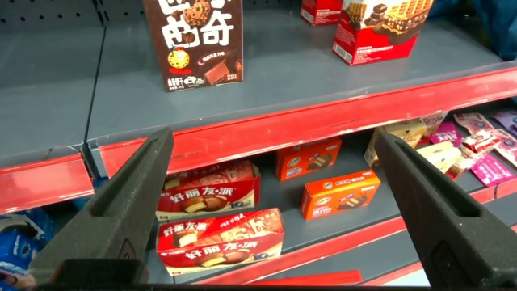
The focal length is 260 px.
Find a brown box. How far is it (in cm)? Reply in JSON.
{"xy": [195, 25], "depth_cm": 25.7}
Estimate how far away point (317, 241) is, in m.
0.611
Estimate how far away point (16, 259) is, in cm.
46.4
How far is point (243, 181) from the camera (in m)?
0.597
